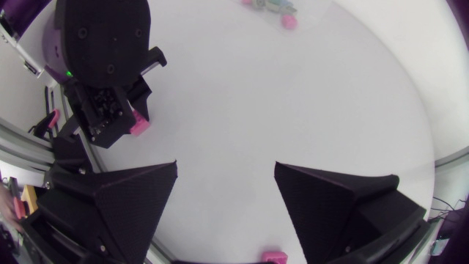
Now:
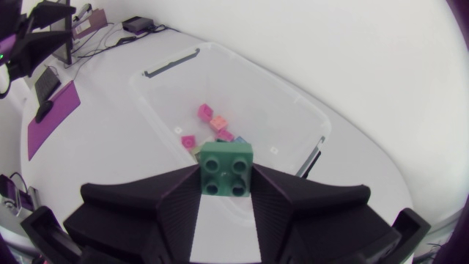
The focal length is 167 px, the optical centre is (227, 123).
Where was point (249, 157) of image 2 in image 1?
moved
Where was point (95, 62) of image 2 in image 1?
out of view
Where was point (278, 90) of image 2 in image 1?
out of view
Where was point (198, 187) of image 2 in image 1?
on the gripper
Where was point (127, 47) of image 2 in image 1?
out of view
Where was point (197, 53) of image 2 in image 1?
out of view
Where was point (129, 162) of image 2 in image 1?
[193, 9]
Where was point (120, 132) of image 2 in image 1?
out of view
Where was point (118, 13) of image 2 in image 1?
out of view
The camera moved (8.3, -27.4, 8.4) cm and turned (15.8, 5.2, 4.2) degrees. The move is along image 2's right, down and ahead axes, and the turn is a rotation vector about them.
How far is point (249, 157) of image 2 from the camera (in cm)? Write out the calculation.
Same point in image 1: it moved, so can't triangulate
Estimated depth ≈ 9.5 cm
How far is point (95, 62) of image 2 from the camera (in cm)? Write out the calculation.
Same point in image 1: out of view, so can't triangulate
Estimated depth ≈ 56.9 cm
